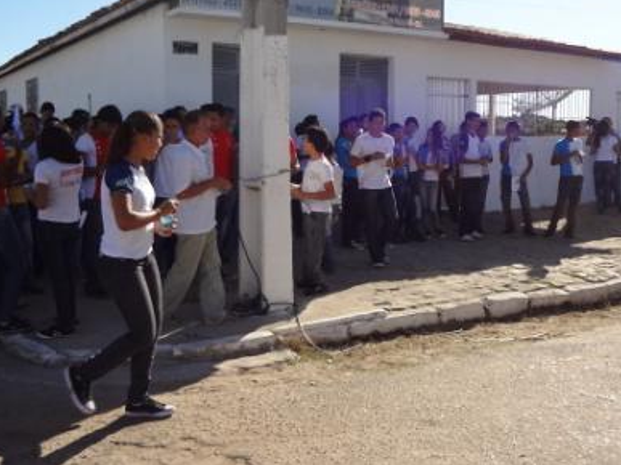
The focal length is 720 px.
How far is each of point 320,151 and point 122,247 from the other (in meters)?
3.03

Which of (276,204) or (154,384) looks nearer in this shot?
(154,384)

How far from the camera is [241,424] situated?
13.6 ft

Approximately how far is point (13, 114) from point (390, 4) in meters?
5.75

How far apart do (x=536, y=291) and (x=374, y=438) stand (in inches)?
146

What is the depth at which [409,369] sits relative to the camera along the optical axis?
5.17 metres

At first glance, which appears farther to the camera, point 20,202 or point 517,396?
point 20,202

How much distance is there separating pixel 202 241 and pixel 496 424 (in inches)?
104

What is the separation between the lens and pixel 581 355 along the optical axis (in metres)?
5.42

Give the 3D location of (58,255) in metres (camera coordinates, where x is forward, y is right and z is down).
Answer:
(5.64, -1.96, 0.18)

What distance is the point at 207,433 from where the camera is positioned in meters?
4.01

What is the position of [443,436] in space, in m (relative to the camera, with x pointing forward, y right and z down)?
(3.89, 0.71, 1.08)

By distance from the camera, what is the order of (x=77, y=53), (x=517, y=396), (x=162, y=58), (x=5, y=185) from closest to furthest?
1. (x=517, y=396)
2. (x=5, y=185)
3. (x=162, y=58)
4. (x=77, y=53)

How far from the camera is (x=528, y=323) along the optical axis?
21.6 ft

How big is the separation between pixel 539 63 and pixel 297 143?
19.0 feet

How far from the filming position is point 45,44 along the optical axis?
44.5ft

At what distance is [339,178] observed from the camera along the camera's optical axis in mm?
7967

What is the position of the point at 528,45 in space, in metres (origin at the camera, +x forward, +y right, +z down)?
(12.21, 3.77, -3.23)

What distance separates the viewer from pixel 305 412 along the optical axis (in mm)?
4312

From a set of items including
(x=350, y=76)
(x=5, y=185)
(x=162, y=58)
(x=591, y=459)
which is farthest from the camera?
(x=350, y=76)

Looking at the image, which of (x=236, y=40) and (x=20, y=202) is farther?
(x=236, y=40)

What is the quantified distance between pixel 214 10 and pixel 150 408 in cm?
595

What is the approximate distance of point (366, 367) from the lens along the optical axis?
5268 mm
